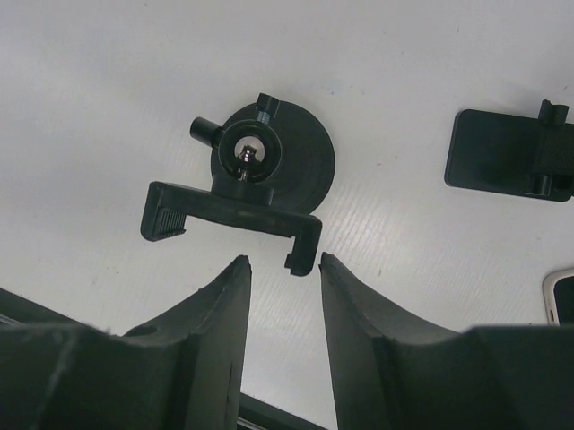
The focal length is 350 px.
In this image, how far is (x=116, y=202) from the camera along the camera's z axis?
1.078 ft

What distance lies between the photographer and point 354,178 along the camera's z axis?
0.322 metres

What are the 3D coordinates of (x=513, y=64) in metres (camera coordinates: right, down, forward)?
(0.201, -0.138, 0.308)

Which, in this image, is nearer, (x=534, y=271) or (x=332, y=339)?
(x=332, y=339)

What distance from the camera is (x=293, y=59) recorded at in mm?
312

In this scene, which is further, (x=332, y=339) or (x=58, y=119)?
(x=58, y=119)

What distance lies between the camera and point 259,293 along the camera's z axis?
1.099ft

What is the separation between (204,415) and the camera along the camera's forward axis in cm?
7.2

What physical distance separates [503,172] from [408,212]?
0.090m

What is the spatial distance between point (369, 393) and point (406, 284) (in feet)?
0.945

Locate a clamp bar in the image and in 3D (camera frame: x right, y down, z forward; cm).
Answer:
(229,215), at (-2.3, -0.2, 13.5)

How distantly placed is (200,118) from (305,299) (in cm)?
21.5

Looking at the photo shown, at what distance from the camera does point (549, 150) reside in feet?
0.859

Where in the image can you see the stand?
(269, 161)

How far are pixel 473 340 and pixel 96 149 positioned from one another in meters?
0.359

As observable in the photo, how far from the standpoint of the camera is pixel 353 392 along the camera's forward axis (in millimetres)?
76

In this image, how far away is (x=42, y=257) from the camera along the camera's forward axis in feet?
1.103

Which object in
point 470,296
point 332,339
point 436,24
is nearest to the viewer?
point 332,339

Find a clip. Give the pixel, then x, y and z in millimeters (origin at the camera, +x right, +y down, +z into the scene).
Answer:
(507, 161), at (196, -52, 310)

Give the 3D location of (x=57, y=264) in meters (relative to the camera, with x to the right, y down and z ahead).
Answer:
(-0.224, 0.043, 0.337)
